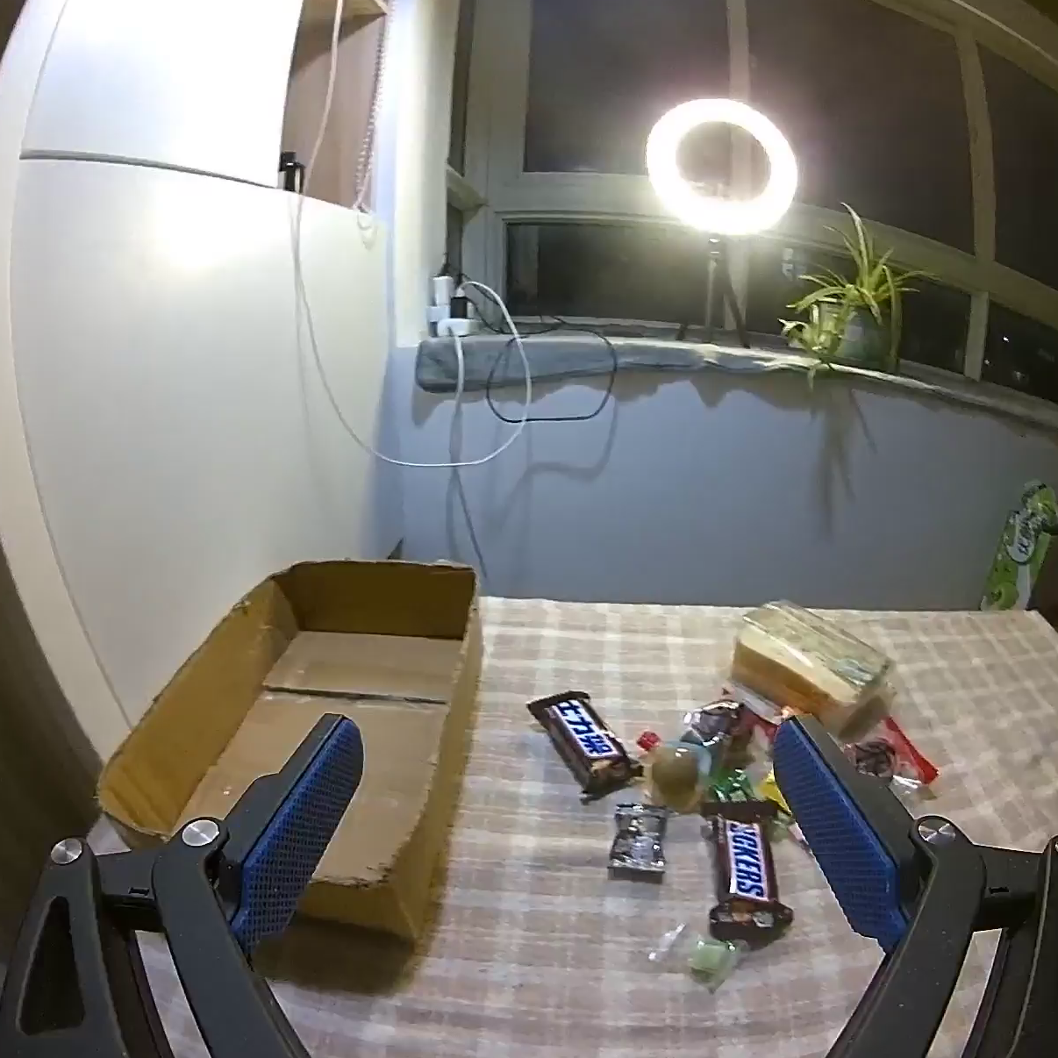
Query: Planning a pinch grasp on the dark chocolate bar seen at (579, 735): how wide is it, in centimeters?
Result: 3.1
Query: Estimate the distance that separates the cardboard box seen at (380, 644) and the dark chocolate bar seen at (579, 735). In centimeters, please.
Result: 18.0
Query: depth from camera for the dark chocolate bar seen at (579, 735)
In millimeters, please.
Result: 301
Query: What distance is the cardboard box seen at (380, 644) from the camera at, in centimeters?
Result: 39.4
